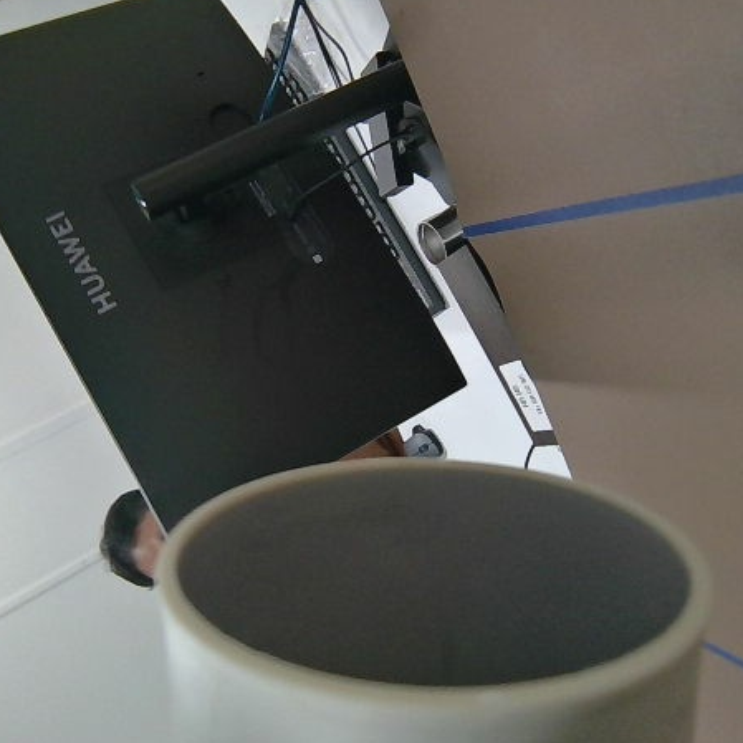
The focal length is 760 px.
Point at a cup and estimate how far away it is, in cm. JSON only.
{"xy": [379, 618], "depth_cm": 15.2}
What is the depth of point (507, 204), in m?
0.602
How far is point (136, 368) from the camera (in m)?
0.666
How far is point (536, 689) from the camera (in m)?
0.089
